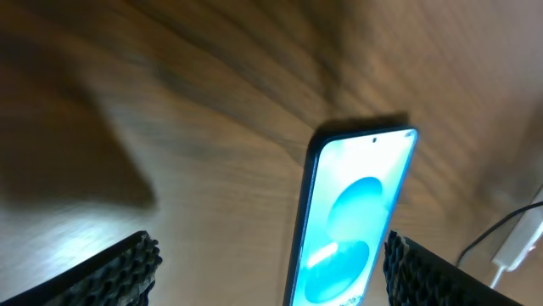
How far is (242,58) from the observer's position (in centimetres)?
9.9

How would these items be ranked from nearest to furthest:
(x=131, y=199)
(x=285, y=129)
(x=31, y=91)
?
(x=31, y=91)
(x=131, y=199)
(x=285, y=129)

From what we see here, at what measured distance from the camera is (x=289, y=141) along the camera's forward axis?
0.415 ft

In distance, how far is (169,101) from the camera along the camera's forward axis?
0.093 metres

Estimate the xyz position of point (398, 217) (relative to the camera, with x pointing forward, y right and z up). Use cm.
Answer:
(21.5, 9.7, -5.0)

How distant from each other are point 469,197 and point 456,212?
0.022 meters

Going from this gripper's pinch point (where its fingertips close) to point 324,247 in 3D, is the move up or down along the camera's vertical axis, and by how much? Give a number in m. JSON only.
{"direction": "down", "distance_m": 0.022}

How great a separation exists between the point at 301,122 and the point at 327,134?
0.061ft

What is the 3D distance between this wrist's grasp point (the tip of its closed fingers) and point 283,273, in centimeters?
8.2

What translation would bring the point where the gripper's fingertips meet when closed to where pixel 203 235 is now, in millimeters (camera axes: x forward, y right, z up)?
(28, -31, -3)

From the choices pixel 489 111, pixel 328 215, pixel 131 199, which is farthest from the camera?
pixel 489 111

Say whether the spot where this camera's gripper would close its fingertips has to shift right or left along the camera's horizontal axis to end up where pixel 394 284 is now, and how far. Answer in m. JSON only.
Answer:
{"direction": "right", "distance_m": 0.042}

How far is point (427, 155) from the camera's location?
0.198m

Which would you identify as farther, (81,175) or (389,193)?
(389,193)

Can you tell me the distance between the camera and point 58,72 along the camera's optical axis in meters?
0.074

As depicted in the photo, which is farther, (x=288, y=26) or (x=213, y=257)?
(x=213, y=257)

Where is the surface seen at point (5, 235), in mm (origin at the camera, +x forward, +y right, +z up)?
(84, -82, -25)

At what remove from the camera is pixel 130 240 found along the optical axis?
85mm

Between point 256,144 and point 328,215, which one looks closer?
point 256,144

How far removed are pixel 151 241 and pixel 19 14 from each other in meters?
0.080

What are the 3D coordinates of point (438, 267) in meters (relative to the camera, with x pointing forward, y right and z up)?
(0.072, 0.043, -0.030)

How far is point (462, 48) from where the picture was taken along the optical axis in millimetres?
167

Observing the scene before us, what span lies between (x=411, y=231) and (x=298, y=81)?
193 mm

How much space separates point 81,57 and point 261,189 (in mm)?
84

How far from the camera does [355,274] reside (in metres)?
0.197

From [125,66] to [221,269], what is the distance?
10.3cm

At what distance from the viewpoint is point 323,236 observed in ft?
0.523
